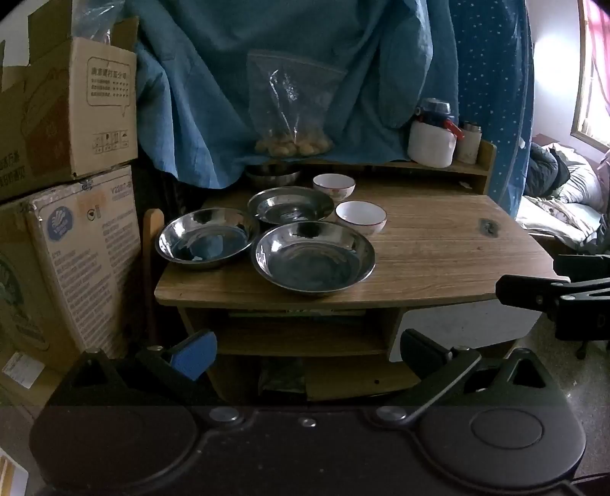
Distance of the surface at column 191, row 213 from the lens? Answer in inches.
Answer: 18.1 in.
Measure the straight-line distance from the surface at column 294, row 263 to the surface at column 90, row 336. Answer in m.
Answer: 0.313 m.
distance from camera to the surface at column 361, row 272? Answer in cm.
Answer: 37.2 cm.
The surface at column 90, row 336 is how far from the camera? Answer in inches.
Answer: 11.6 in.
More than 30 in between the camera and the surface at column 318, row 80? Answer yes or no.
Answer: No.
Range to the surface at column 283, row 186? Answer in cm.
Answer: 56.4 cm.
